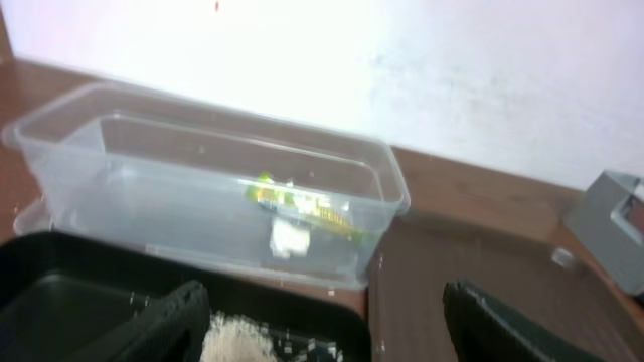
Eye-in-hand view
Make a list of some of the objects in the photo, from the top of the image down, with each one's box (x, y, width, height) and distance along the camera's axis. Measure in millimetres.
clear plastic container: [3, 83, 407, 206]; 253 mm
gray metal object: [565, 171, 79, 125]; 463 mm
brown tray: [368, 213, 276, 149]; 358 mm
black tray: [0, 232, 371, 130]; 247 mm

